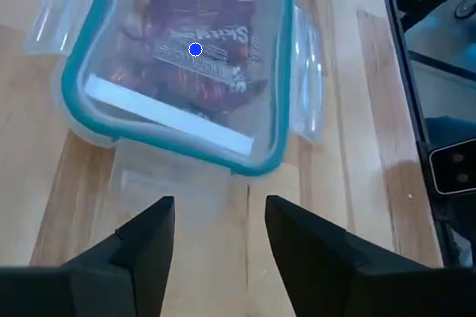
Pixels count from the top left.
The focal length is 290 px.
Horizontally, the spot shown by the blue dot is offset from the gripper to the left.
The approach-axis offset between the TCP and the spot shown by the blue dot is 15.6 cm.
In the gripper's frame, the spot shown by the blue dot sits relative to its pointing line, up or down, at 6.3 cm up.
